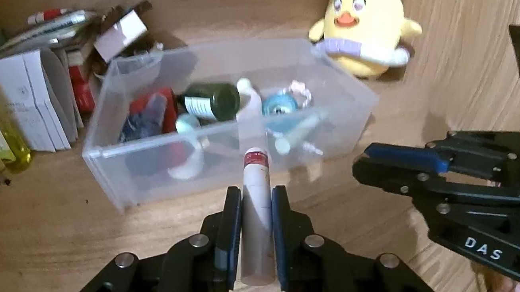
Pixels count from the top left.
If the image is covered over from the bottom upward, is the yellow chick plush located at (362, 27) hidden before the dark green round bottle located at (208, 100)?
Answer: no
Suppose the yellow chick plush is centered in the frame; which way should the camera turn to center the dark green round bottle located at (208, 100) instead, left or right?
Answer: left
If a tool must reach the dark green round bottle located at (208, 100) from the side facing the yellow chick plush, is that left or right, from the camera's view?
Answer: right
